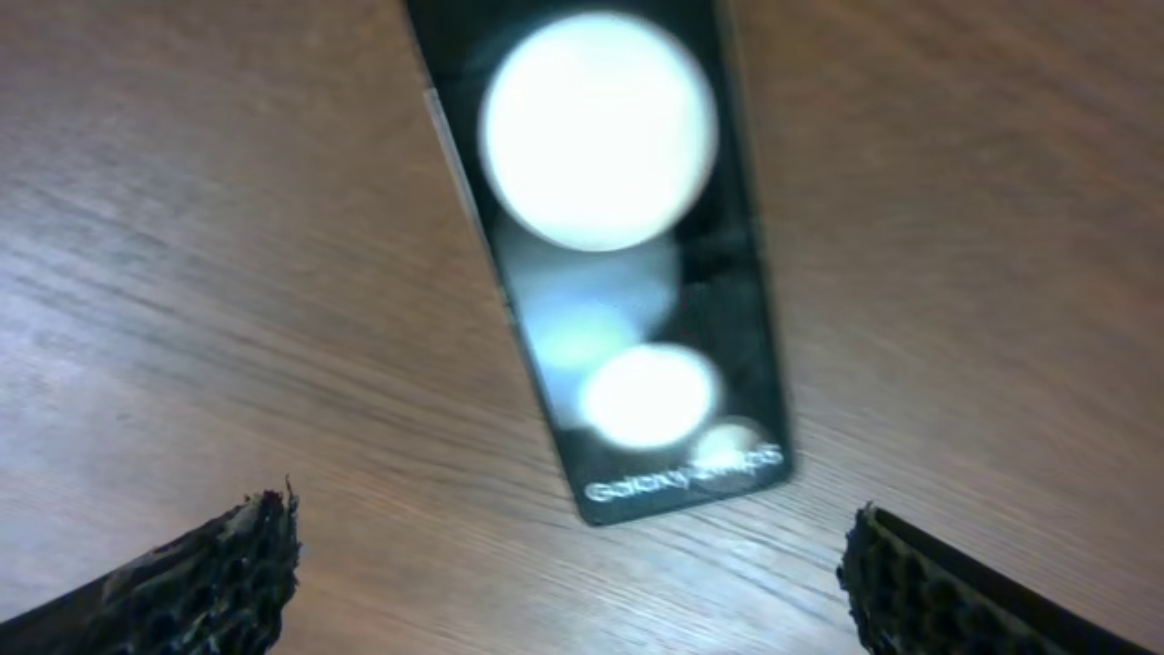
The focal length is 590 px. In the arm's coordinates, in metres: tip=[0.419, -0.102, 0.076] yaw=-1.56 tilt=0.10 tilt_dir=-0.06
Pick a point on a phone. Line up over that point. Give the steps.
Phone: at (610, 273)
Where the gripper would land: (578, 350)
Gap right in the picture ≈ 0.008 m
Gap up in the picture ≈ 0.022 m
Picture right, in the arm's axes = (cos(yaw), sin(yaw)) = (cos(-1.56), sin(-1.56)) = (0.011, -1.000)
Picture up, in the arm's axes = (-sin(yaw), cos(yaw)) = (1.000, 0.011)
Move = gap right · picture right + gap up · picture up = 0.008 · (0.011, -1.000) + 0.022 · (1.000, 0.011) = (0.022, -0.008) m
Goal = tip + move = (0.419, -0.102) + (0.022, -0.008) = (0.441, -0.110) m
Length of the move = √(0.022² + (-0.008)²) = 0.023 m
Lined up before moving (within 0.02 m)? 0.023 ≥ 0.02, so no
